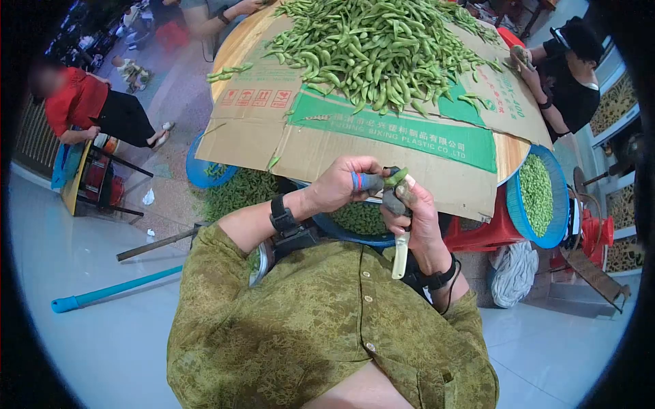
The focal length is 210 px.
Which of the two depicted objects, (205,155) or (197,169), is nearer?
(205,155)

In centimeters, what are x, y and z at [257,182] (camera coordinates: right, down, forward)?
(-41.7, -8.4, 113.6)

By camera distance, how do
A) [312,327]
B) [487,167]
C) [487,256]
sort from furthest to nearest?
[487,256] > [487,167] > [312,327]

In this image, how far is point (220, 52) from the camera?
52.3 cm

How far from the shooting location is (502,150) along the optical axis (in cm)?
38.4

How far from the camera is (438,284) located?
307mm

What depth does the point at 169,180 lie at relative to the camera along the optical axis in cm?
125.3

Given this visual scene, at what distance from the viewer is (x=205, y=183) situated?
3.994ft

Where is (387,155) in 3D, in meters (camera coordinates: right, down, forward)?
(0.112, -0.084, 0.403)

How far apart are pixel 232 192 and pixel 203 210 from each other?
0.911ft

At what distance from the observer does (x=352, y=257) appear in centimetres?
36.2

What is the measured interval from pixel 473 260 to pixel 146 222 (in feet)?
7.749

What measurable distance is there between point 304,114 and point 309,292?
0.353 meters

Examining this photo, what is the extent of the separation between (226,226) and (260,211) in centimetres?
6.4

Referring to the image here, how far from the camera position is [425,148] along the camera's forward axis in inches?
15.60

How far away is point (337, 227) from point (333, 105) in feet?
1.081

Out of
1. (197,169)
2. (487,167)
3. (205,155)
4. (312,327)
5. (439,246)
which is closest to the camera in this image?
(312,327)

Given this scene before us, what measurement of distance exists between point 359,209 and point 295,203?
33.4cm

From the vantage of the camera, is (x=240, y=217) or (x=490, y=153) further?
(x=490, y=153)

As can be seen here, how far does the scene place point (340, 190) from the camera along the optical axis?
0.285 meters

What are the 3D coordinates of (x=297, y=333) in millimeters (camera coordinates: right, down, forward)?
(-34, 139, 180)

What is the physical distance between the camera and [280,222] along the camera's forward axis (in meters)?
0.313

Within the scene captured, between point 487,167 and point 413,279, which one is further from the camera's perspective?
point 487,167
